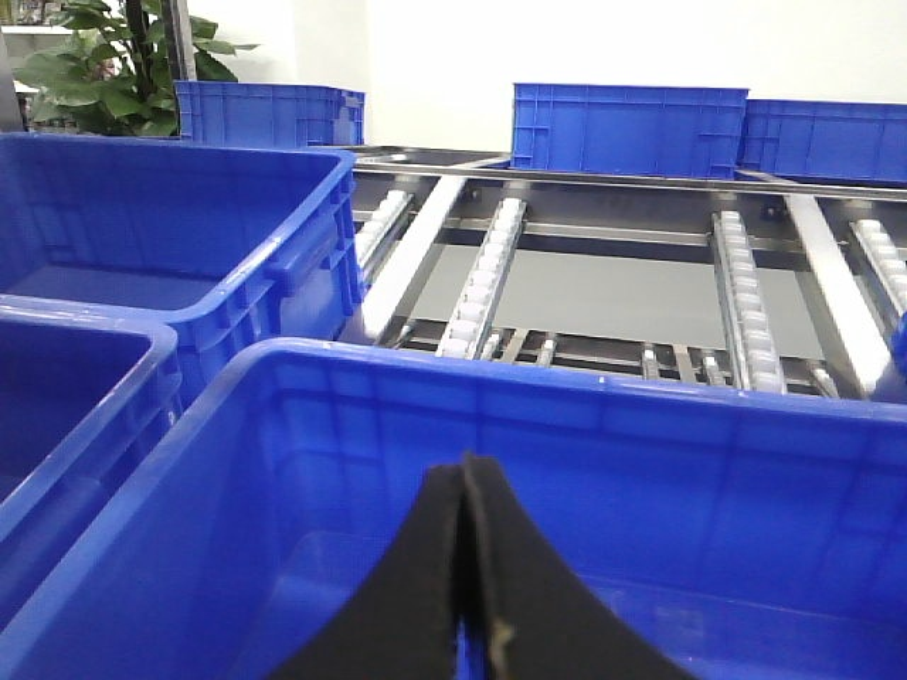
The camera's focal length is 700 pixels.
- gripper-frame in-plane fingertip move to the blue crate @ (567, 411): right: 2.5 in, down: 4.5 in
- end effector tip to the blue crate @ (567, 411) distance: 11.3 in
